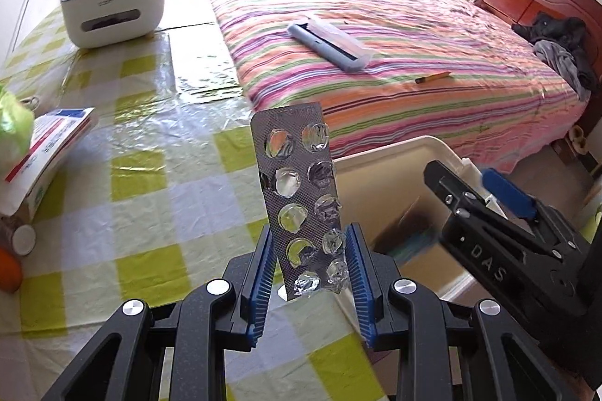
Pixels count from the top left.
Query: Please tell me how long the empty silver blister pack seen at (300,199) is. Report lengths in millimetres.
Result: I'd guess 83mm.
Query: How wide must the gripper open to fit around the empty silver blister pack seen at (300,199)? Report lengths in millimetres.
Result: I'd put it at 32mm.
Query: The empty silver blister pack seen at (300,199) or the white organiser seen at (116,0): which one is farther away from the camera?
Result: The white organiser, I'd say.
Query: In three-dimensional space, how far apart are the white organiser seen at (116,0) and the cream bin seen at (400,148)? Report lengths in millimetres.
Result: About 480mm.
